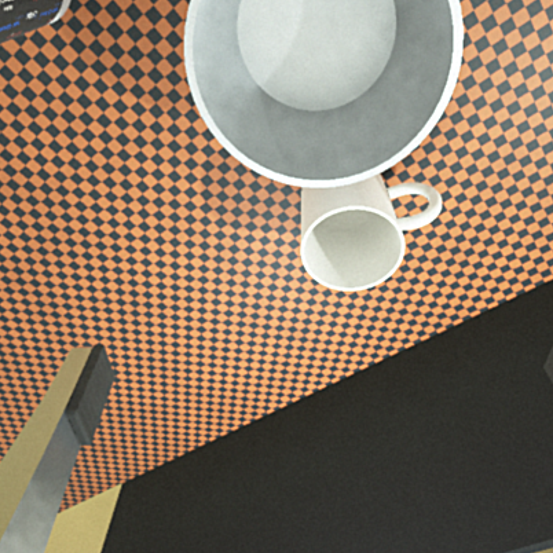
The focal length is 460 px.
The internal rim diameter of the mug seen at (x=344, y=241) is 7.8 cm.
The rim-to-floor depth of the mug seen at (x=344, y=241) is 8.9 cm.
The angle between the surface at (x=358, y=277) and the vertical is 0 degrees.
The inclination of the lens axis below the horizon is 51 degrees.
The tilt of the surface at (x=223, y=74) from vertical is 11 degrees.
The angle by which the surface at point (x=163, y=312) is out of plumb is 90 degrees.
